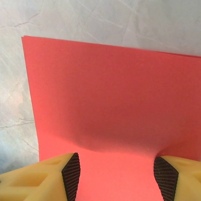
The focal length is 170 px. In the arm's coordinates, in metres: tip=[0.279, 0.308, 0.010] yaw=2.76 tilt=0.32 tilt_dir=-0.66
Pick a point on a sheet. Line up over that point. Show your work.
Sheet: at (125, 96)
Going straight down, the gripper lands at: (121, 157)
Offset right in the image ≈ 0.003 m
Offset up in the image ≈ 0.038 m
Image right, in the arm's axes = (cos(yaw), sin(yaw)) = (cos(2.76), sin(2.76)) = (-0.928, 0.372)
Image up, in the arm's axes = (-sin(yaw), cos(yaw)) = (-0.372, -0.928)
Move = offset right × image right + offset up × image up = 0.003 × (-0.928, 0.372) + 0.038 × (-0.372, -0.928) = (-0.017, -0.034) m
Target = tip + move = (0.279, 0.308) + (-0.017, -0.034) = (0.262, 0.274) m
Length of the move = √((-0.017)² + (-0.034)²) = 0.038 m
Lined up before the move (within 0.02 m)? 0.038 ≥ 0.02, so no
